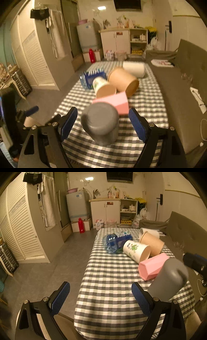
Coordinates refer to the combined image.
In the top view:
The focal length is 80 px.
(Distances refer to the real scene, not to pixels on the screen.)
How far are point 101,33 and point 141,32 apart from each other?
3.411 ft

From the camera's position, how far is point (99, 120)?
116 millimetres

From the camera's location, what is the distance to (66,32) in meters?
1.165

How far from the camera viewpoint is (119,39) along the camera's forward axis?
166.3 cm

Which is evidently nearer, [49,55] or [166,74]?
[166,74]

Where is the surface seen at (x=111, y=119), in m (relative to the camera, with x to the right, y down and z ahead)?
(0.012, 0.051, 0.114)

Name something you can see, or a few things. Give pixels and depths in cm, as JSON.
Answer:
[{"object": "grey cup", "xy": [102, 123], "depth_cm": 11.2}]

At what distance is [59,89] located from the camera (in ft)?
4.113

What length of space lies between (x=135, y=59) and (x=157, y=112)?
6.240 ft

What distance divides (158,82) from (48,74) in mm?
1537

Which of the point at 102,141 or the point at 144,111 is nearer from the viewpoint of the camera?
the point at 102,141

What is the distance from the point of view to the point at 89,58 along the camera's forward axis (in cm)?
201.6

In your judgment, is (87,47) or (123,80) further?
(87,47)

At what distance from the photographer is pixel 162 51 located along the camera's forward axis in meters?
0.868

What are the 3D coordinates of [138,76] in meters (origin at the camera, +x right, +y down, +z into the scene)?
(0.162, -0.049, 0.340)

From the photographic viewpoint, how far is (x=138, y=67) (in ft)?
1.056

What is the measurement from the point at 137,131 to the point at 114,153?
11.9 cm

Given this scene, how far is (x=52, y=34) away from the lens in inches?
35.21
